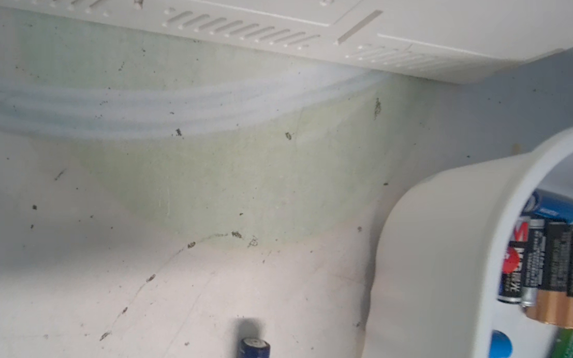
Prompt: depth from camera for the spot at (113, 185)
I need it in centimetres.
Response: Looks like 13cm.

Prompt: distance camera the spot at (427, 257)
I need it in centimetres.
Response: Its depth is about 15cm.

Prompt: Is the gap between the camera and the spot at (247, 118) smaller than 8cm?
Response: Nope.

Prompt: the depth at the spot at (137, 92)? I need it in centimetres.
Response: Its depth is about 14cm.

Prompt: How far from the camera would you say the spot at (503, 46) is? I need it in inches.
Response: It's 6in away.

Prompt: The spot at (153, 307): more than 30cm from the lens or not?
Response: Nope.

